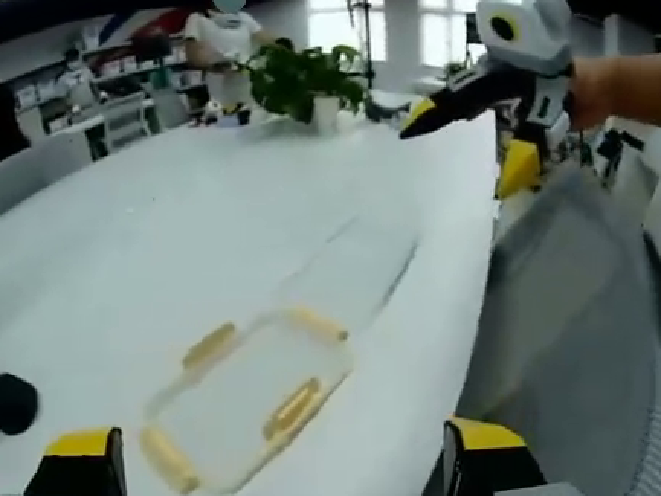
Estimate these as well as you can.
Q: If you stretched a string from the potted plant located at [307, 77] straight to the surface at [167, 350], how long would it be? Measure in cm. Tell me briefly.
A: 79.4 centimetres
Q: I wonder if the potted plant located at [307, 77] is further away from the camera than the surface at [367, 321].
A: yep
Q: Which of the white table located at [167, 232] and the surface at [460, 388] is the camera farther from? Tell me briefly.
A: The white table located at [167, 232], it's more distant.
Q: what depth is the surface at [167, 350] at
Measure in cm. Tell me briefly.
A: It's 27.7 centimetres away.
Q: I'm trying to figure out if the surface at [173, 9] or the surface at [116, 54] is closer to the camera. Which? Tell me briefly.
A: Looks like the surface at [116, 54].
